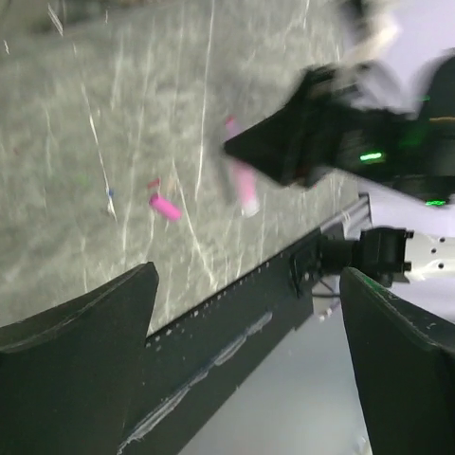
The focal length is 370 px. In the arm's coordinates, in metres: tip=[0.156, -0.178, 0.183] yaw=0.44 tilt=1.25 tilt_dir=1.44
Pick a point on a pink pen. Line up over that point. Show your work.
Pink pen: at (159, 203)
Going straight down, the gripper lands at: (24, 261)
Gap right in the picture: about 0.108 m
Gap up in the picture: about 0.050 m
Picture right, in the arm's axes = (cos(yaw), sin(yaw)) = (cos(0.44), sin(0.44)) = (0.905, 0.426)
Picture up, in the arm's axes = (-sin(yaw), cos(yaw)) = (-0.426, 0.905)
Move = gap right * picture right + gap up * picture up = 0.108 * (0.905, 0.426) + 0.050 * (-0.426, 0.905) = (0.076, 0.091) m
Goal = tip + move = (0.156, -0.178) + (0.076, 0.091) = (0.232, -0.087) m
Distance to move = sqrt(0.076^2 + 0.091^2) = 0.119 m
Lined up to begin with (within 0.02 m)? 0.119 >= 0.02, so no
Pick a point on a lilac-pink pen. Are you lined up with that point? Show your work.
Lilac-pink pen: at (251, 199)
Going straight down, the gripper lands at: (24, 261)
Gap right in the picture: about 0.244 m
Gap up in the picture: about 0.068 m
Picture right, in the arm's axes = (cos(yaw), sin(yaw)) = (cos(0.44), sin(0.44)) = (0.905, 0.426)
Picture up, in the arm's axes = (-sin(yaw), cos(yaw)) = (-0.426, 0.905)
Move = gap right * picture right + gap up * picture up = 0.244 * (0.905, 0.426) + 0.068 * (-0.426, 0.905) = (0.192, 0.165) m
Goal = tip + move = (0.156, -0.178) + (0.192, 0.165) = (0.348, -0.013) m
Distance to move = sqrt(0.192^2 + 0.165^2) = 0.253 m
Lined up (within 0.02 m)? 0.253 >= 0.02, so no
